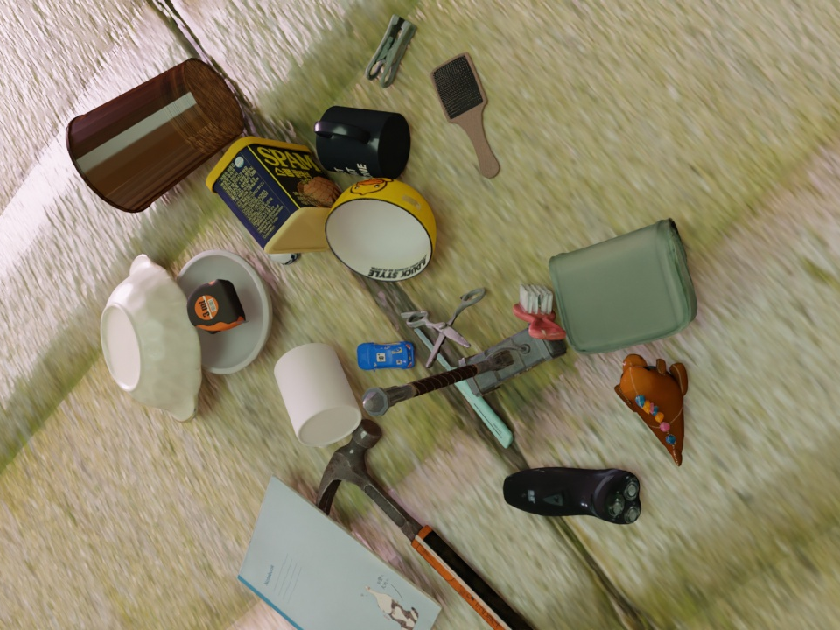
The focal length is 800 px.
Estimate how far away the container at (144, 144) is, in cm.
95.7
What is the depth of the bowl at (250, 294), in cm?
97.9
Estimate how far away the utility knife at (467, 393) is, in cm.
87.2
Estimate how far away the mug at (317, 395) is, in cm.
91.1
